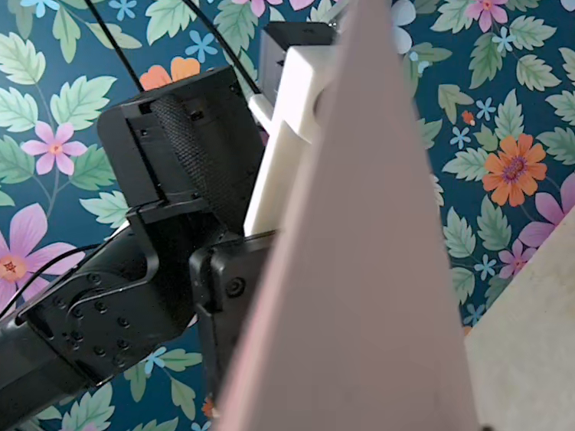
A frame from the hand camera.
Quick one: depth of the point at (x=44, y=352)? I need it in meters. Maybe 0.331 meters.
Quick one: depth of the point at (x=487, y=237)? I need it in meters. Maybe 0.698 meters.
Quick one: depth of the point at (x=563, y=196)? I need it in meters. Maybe 0.673 meters.
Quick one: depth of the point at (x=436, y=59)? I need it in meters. Maybe 0.648 meters.
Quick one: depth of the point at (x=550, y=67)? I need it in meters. Maybe 0.635 meters.
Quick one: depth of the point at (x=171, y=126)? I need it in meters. Maybe 0.263 meters.
